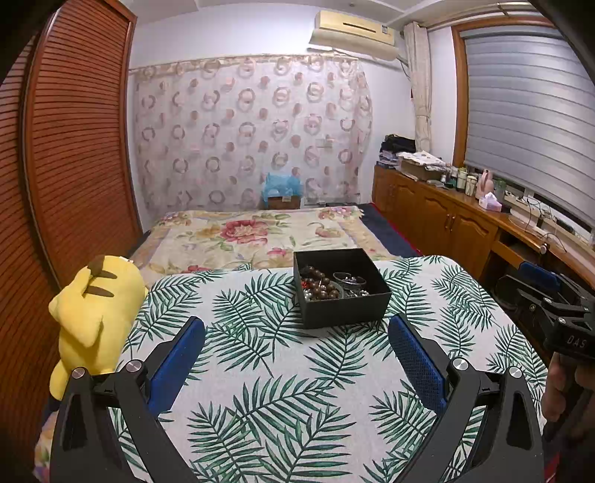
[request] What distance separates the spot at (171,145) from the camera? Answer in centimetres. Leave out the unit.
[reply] 169.9
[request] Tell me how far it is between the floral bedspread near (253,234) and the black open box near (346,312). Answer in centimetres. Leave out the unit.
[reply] 96.8
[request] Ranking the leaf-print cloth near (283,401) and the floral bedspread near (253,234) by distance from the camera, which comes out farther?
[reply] floral bedspread
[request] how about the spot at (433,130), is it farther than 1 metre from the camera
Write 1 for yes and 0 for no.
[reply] 1
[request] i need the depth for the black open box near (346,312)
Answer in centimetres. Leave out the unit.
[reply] 30.6
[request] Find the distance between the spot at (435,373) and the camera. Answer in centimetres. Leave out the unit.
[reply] 6.3
